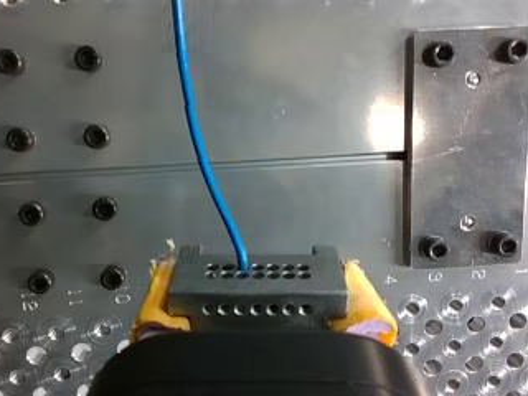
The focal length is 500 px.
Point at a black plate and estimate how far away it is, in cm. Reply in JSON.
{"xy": [469, 149], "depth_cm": 21.0}
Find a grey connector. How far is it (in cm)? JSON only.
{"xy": [258, 286], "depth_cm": 11.2}
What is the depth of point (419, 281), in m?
0.226
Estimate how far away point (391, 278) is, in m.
0.225
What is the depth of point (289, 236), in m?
0.218
